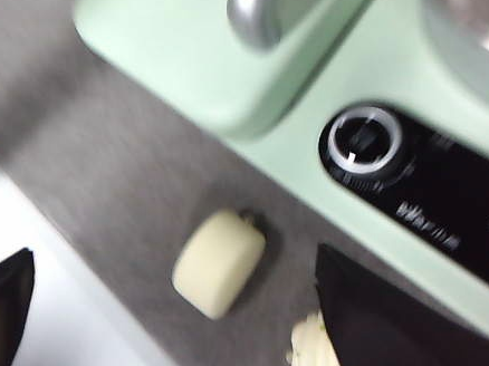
I'm curious how wide the smooth cream-white block at (x=222, y=252) is.
It measures about 1.7 inches.
Where along the depth axis is the smooth cream-white block at (x=222, y=252), counting from the camera?
I'd estimate 11.9 inches.
